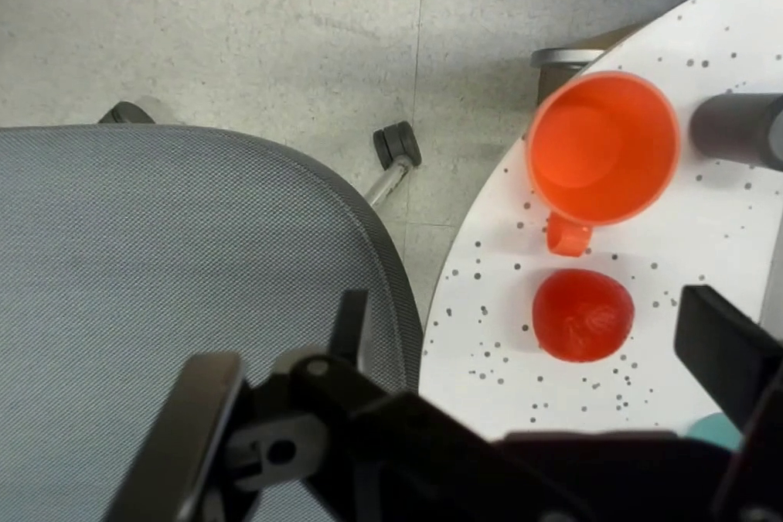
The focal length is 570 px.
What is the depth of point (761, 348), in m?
0.125
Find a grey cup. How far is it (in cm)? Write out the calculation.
Location: (763, 129)
Opposite edges: (761, 93), (761, 166)
Apparent size = 166 - 93 = 73 px
Real size ≈ 2.8 cm
Distance = focal length · real size / apparent size = 570 · 2.8 / 73 = 21.9 cm
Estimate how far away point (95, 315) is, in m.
0.372
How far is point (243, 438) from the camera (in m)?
0.106
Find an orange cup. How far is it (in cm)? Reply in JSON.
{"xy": [600, 147], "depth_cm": 25.3}
